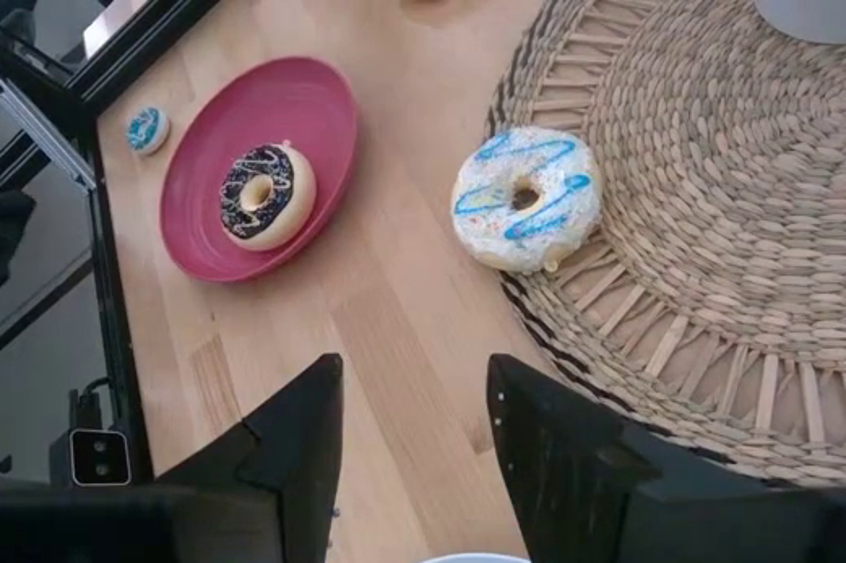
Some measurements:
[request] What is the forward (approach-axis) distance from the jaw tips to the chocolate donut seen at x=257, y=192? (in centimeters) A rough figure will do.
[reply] 30 centimeters.
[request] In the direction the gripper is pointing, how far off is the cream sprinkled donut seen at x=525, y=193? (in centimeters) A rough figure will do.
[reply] Around 20 centimeters forward.
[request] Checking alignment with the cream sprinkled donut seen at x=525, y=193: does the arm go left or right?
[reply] From what I can see, right.
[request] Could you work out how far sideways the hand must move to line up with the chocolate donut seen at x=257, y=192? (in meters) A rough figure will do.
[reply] I'd say 0.10 meters left.
